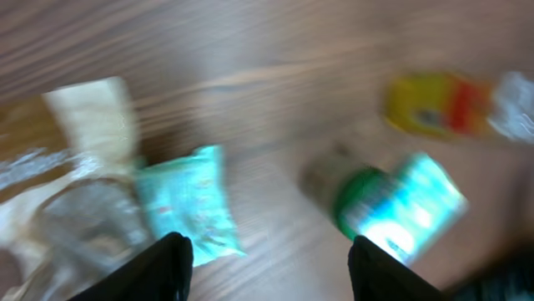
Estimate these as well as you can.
Is the pantree pouch at (180, 191) within 2 inches of the gripper's line of approach?
(A) Yes
(B) No
B
Along the line the hand is pointing, how far ahead of the fingertips does the pantree pouch at (180, 191) lie?
(A) 2.6 inches
(B) 1.6 inches
(C) 4.5 inches
C
